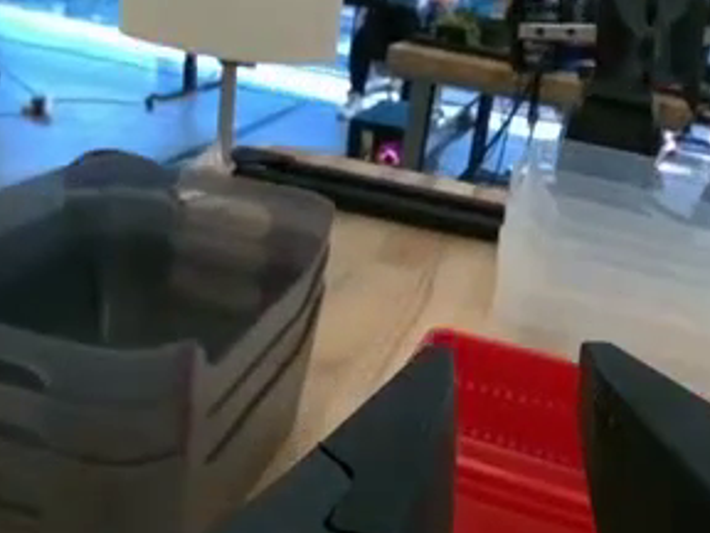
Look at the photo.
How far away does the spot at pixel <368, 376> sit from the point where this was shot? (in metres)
Looks like 0.515m.
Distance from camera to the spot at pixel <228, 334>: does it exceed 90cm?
Nope
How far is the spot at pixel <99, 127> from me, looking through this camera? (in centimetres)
The depth is 411.8cm.
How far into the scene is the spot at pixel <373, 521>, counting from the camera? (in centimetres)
The spot at pixel <373, 521> sits about 6.2cm away.
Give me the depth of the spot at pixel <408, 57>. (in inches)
Approximately 82.7in.
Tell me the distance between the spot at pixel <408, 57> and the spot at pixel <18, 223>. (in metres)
Close to 1.811m.
